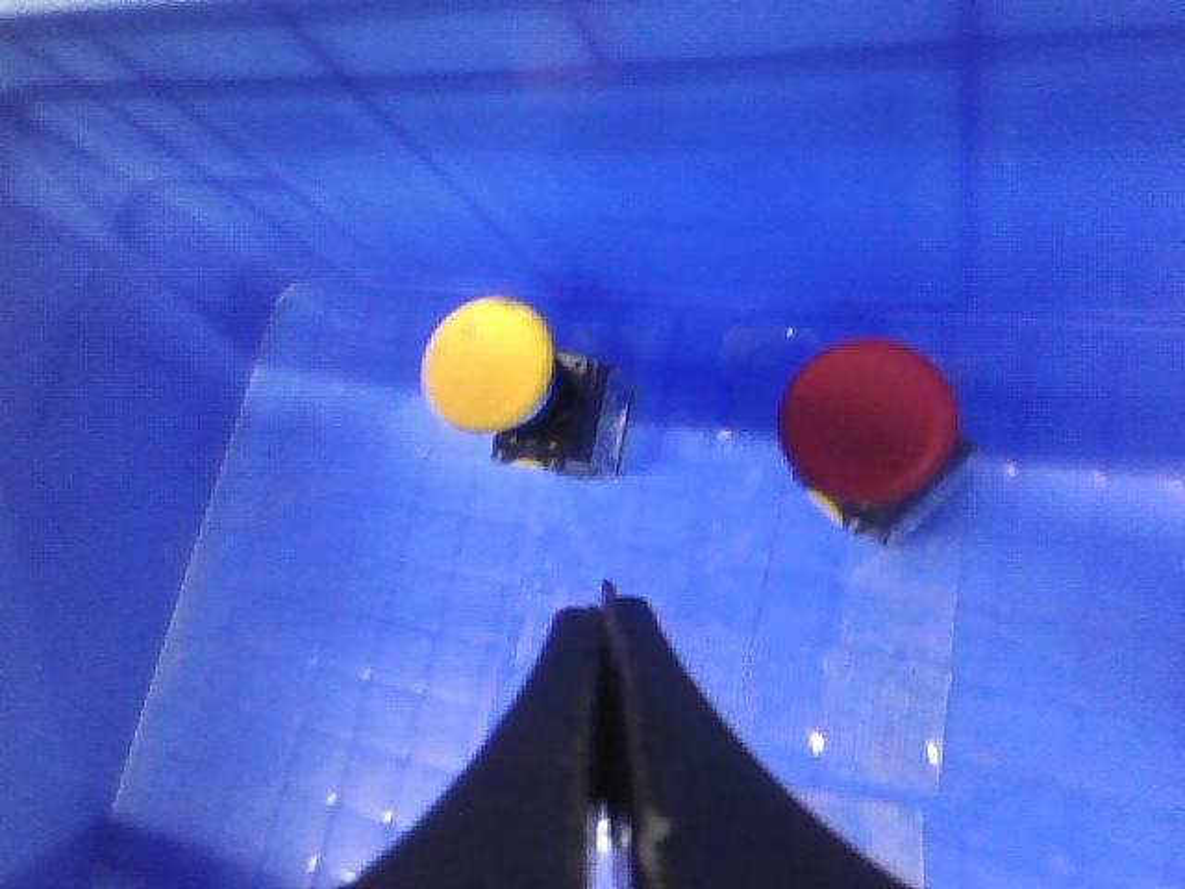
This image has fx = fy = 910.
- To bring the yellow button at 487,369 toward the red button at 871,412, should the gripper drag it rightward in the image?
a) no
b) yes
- b
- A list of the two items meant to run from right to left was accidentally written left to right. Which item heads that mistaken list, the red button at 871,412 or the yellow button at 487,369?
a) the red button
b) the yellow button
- b
